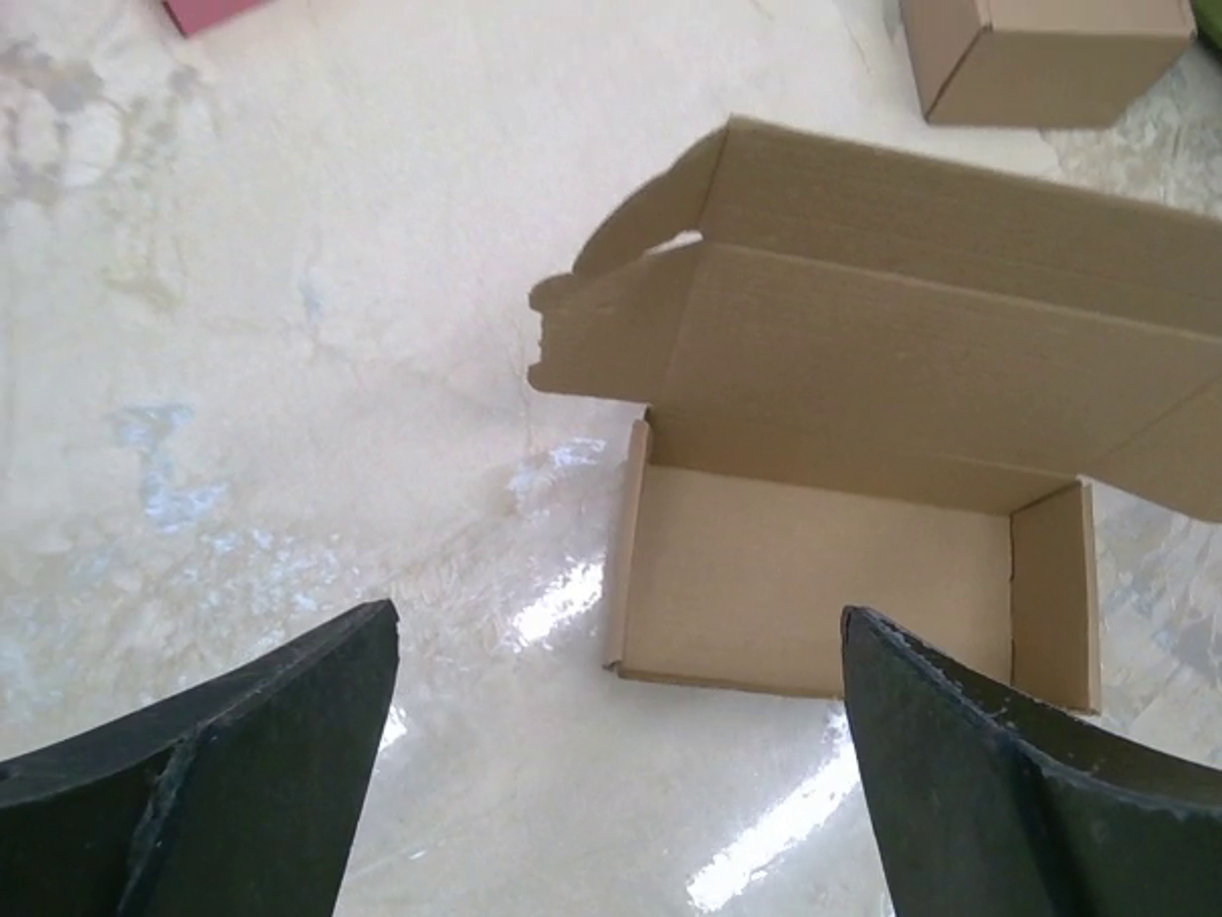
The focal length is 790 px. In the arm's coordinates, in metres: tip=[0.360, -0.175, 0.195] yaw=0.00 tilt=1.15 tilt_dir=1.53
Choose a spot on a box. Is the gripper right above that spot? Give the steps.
Box: at (998, 61)
Where the gripper would land: (591, 683)
Offset right in the picture ≈ 0.186 m
Offset up in the picture ≈ 0.284 m
Picture right, in the arm's axes = (cos(yaw), sin(yaw)) = (cos(0.00), sin(0.00)) = (1.000, 0.000)
Picture up, in the arm's axes = (-sin(yaw), cos(yaw)) = (0.000, 1.000)
Move = offset right × picture right + offset up × picture up = 0.186 × (1.000, 0.000) + 0.284 × (0.000, 1.000) = (0.186, 0.284) m
Goal = tip + move = (0.360, -0.175) + (0.186, 0.284) = (0.546, 0.109) m
Length of the move = √(0.186² + 0.284²) = 0.339 m
Lined up (within 0.02 m)? 0.339 ≥ 0.02, so no
